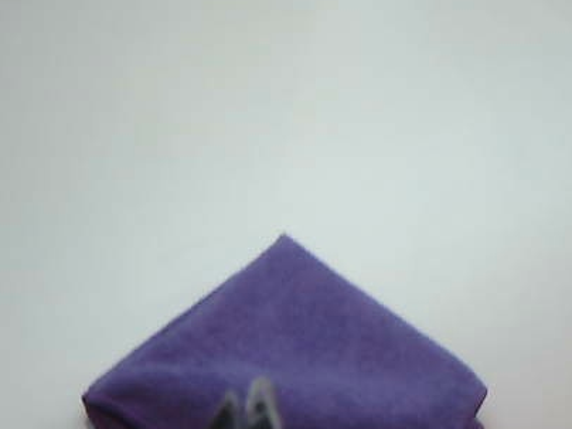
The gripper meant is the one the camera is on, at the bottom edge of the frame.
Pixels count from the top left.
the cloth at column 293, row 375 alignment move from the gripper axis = 0.2 cm right / 16.5 cm down
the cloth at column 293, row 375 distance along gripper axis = 16.5 cm
